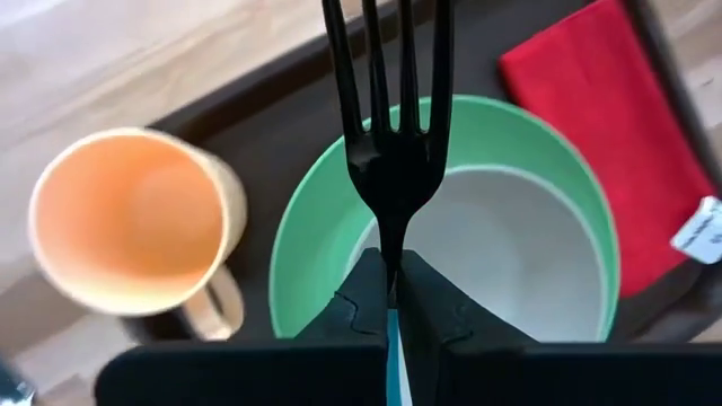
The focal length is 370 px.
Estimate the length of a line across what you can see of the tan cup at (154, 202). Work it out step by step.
Actual size ≈ 8.7 cm
Opposite edges: (119, 315), (176, 137)
Size in the image = √((176 - 119)² + (315 - 137)²) = 187 px
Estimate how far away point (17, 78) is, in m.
0.24
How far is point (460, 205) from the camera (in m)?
0.26
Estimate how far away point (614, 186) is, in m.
0.31
